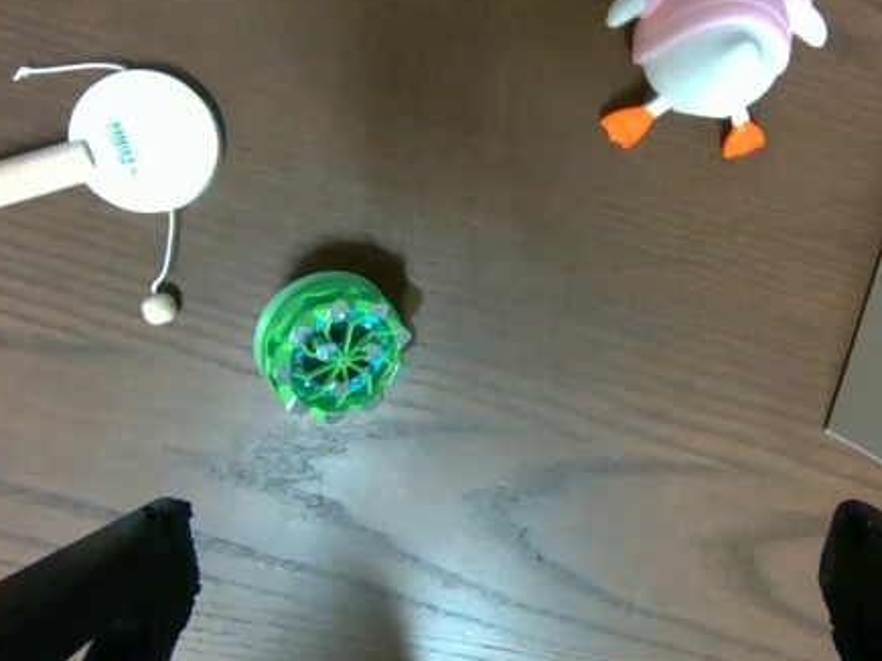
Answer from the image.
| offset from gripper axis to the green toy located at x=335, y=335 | Left by 5.7 centimeters, down by 3.8 centimeters. |
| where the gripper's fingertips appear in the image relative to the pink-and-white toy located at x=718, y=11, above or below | Below. |
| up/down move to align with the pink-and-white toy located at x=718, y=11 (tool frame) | Up by 6.4 centimeters. |
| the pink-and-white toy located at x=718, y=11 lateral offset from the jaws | Right by 7.2 centimeters. |
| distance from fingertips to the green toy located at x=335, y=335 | 14.6 centimeters. |
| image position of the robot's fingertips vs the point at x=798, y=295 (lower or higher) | Lower. |
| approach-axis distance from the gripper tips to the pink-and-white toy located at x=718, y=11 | 16.5 centimeters. |
